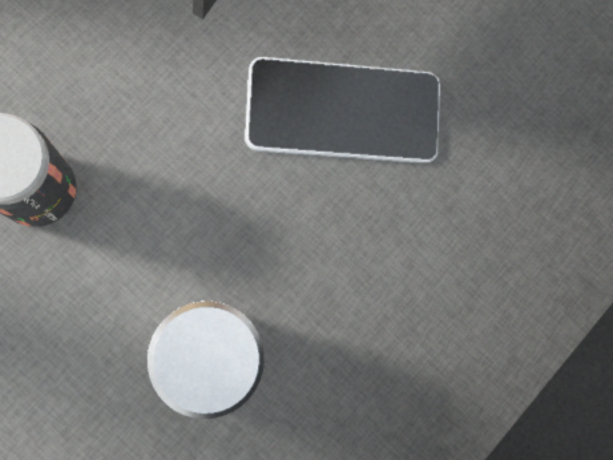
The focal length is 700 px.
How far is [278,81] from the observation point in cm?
57.0

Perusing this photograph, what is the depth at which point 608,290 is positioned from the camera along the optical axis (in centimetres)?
60.1

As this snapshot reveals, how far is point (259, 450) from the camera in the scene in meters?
0.538

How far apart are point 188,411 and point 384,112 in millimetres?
295

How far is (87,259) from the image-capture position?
53.5 centimetres

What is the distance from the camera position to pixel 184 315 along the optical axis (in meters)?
0.434

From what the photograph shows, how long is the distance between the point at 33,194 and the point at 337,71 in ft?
0.871

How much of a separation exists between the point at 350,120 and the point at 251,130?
82mm

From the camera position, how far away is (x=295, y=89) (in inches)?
22.50

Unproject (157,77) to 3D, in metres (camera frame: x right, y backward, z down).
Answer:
(-0.121, -0.563, -0.124)

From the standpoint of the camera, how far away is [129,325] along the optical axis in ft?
1.752

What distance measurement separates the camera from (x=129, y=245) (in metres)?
0.542

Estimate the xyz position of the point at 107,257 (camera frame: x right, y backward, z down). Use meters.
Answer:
(-0.156, -0.538, 0.021)

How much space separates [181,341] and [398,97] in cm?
28.1

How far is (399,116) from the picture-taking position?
1.912ft

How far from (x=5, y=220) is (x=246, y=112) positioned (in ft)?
0.682

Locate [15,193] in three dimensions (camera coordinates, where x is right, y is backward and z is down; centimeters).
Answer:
(-18.2, -42.7, -2.3)
